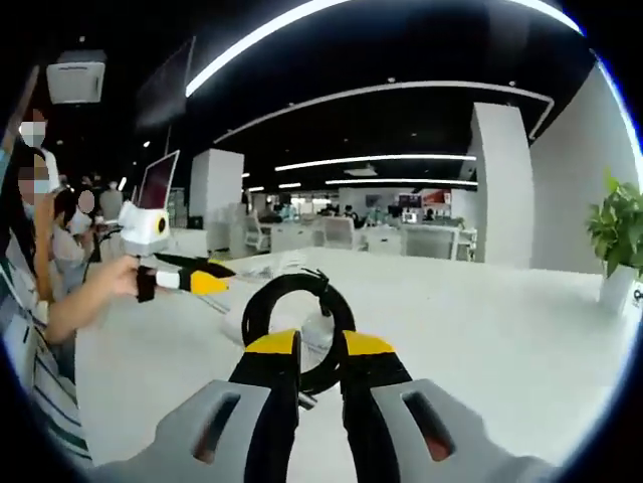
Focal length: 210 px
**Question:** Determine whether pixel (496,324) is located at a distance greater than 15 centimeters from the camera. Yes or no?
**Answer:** yes

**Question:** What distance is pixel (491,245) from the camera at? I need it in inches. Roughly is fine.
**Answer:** 79 inches

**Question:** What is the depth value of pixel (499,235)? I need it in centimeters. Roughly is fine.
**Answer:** 195 centimeters

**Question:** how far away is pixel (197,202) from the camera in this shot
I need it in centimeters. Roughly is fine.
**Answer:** 434 centimeters

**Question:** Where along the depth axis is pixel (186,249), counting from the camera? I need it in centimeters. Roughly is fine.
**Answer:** 189 centimeters

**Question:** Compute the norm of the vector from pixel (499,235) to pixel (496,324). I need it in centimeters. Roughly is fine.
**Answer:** 259 centimeters

